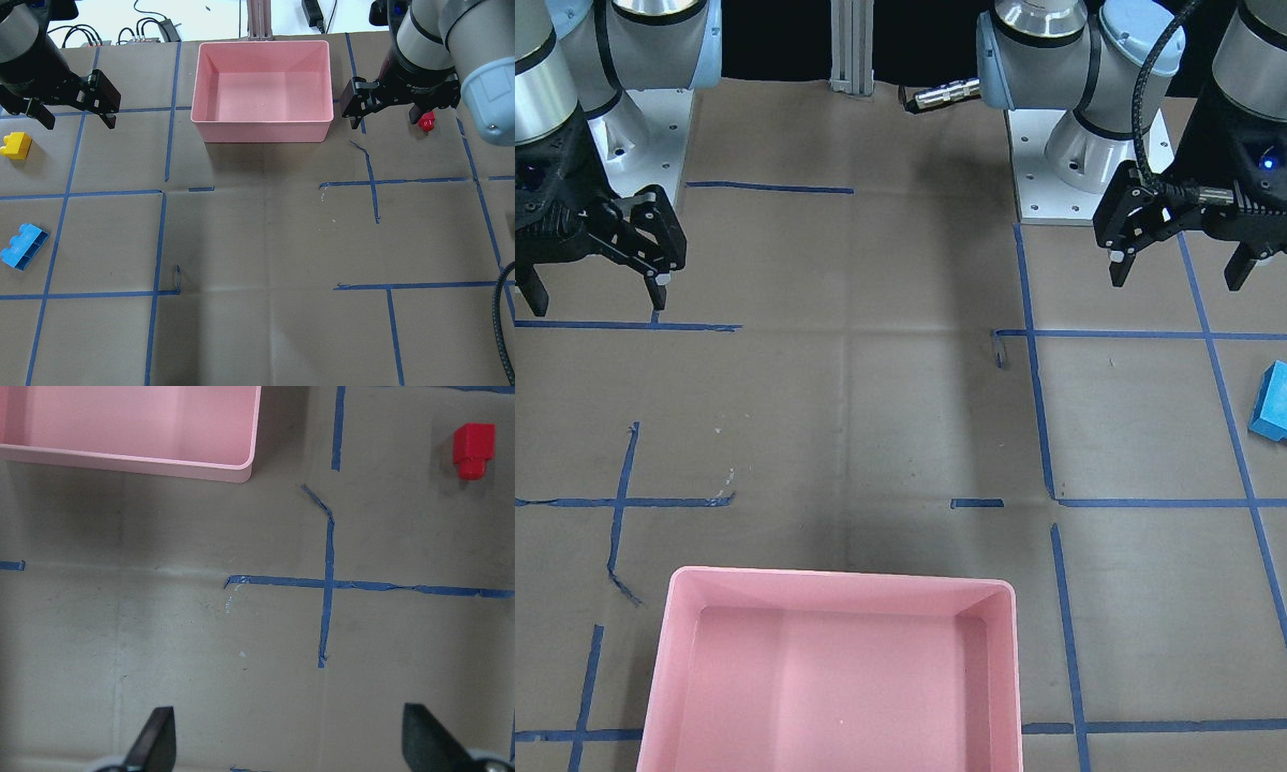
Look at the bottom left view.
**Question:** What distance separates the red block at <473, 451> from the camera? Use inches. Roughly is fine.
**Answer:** 16

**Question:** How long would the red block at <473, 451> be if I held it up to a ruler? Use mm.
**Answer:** 61

